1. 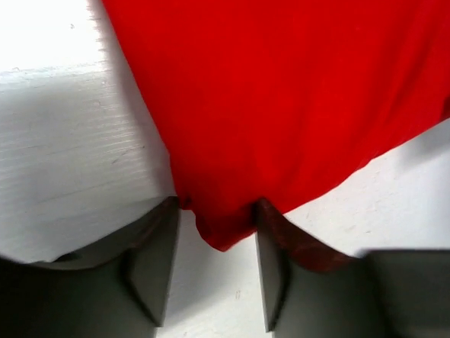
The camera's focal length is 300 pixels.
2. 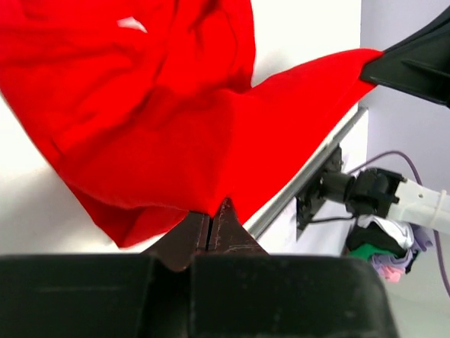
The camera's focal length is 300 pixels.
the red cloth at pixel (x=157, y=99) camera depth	262 mm
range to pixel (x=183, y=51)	285 mm
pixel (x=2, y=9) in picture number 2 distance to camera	178 mm
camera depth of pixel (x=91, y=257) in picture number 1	75 mm
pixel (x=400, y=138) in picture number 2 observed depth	773 mm
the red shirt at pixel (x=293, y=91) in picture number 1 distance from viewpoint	157 mm
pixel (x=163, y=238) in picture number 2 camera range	92 mm
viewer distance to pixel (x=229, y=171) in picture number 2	159 mm
